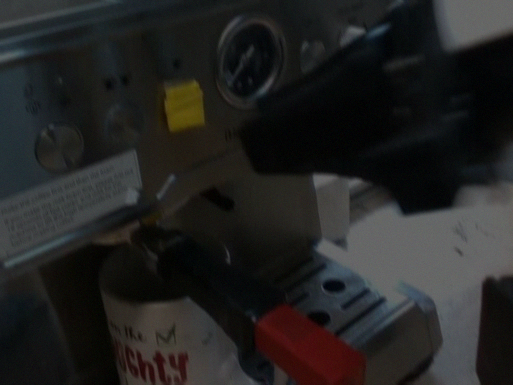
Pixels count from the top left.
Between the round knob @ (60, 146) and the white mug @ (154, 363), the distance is seventeen centimetres.
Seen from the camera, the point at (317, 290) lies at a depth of fifty centimetres.
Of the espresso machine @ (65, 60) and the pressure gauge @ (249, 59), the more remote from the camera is the pressure gauge.
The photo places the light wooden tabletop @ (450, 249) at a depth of sixty-four centimetres.
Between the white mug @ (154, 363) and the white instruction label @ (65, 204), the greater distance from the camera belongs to the white mug.
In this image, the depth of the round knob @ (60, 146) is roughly twenty-five centimetres.
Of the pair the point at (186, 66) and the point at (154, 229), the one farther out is the point at (154, 229).
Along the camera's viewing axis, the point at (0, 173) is twenty-four centimetres out.
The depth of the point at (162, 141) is twenty-eight centimetres.
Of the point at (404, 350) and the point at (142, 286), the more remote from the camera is the point at (404, 350).
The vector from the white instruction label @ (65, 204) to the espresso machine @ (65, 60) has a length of six centimetres.
